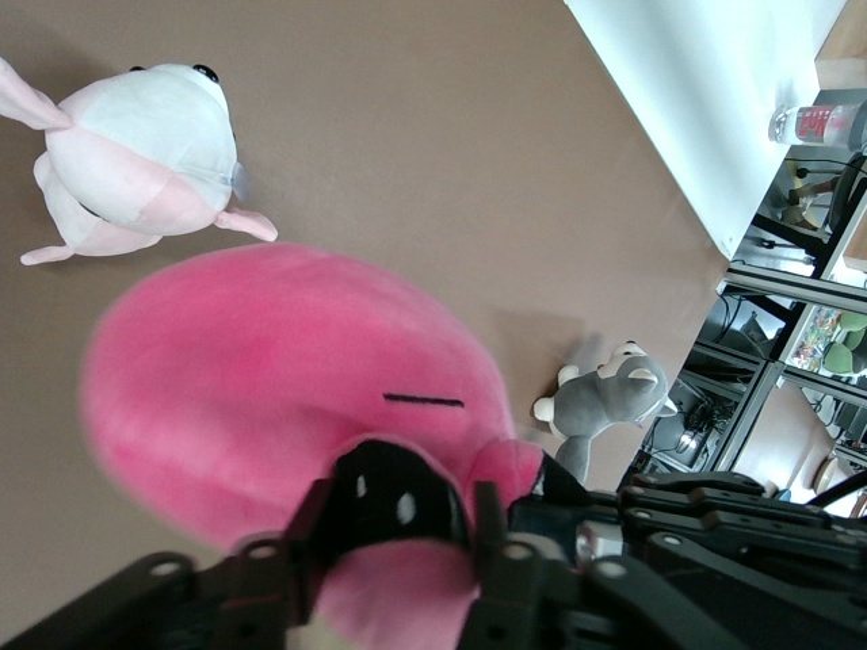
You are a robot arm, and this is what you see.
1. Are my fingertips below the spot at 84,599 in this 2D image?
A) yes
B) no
B
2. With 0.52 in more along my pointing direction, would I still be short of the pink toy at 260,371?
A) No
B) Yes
B
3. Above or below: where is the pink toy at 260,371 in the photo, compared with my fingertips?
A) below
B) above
B
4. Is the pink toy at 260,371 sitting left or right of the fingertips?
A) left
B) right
A
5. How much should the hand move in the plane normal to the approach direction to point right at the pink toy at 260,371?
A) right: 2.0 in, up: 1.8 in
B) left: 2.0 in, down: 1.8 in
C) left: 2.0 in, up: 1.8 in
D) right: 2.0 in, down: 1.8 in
C
